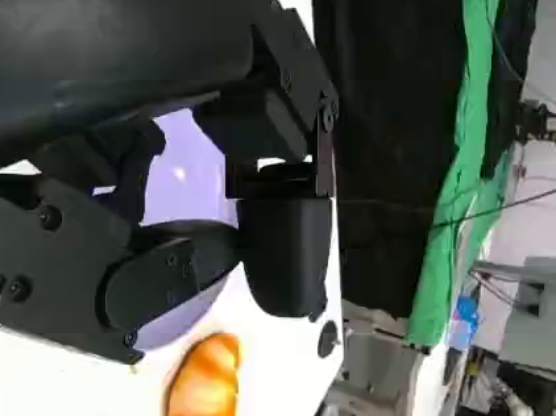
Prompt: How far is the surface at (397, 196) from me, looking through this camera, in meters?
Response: 1.017 m

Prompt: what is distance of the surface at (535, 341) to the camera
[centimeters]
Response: 134.0 cm

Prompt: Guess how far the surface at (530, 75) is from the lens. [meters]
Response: 1.763 m

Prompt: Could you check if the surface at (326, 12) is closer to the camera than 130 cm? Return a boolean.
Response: true

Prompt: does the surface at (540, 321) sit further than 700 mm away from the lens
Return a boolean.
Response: true

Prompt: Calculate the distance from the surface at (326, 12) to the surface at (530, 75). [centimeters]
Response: 112.8 cm

